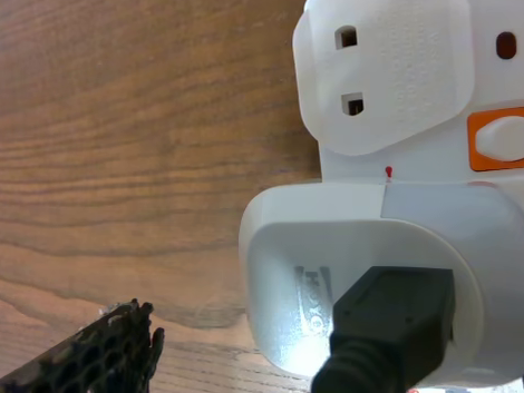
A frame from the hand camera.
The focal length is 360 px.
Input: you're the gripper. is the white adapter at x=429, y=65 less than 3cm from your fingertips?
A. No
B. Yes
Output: A.
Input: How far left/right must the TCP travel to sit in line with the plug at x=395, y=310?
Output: right 13mm
